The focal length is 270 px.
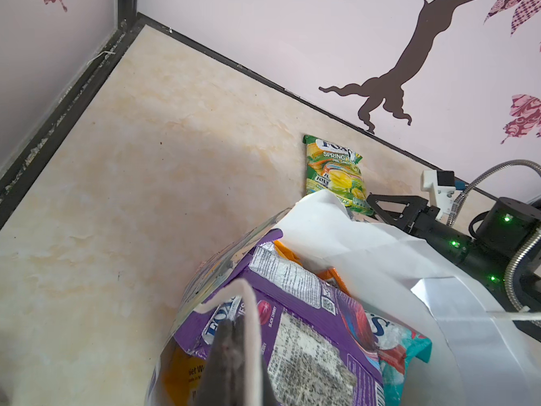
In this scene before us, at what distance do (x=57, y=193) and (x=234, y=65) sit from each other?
1.476 ft

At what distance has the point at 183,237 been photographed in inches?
15.32

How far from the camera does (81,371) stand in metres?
0.282

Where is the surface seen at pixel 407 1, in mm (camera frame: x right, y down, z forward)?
(246, -346, 508)

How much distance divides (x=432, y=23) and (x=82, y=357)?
2.450 feet

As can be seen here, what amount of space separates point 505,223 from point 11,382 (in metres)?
0.619

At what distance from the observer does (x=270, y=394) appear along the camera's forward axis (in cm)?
6.7

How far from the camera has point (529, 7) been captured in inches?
20.18

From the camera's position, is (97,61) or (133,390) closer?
(133,390)

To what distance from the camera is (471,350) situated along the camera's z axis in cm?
23.1

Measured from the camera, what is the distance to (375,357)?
224 millimetres

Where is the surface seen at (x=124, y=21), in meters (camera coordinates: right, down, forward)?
(-0.313, -0.364, 0.514)

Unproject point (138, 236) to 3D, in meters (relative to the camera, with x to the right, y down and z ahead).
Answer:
(-0.185, 0.043, 0.358)

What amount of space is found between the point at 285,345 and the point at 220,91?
473 millimetres

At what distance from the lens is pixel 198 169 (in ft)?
1.449

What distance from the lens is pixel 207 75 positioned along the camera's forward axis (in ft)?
1.753

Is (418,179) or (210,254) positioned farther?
(418,179)

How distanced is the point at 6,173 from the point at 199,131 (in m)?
0.300

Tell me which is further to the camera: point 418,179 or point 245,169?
point 418,179

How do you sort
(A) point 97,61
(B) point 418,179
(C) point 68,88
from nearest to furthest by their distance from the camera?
(C) point 68,88 < (A) point 97,61 < (B) point 418,179

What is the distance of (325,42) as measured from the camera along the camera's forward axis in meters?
0.571

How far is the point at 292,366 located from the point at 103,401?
24.3 centimetres

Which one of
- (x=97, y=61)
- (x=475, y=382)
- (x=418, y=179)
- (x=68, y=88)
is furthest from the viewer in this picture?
(x=418, y=179)
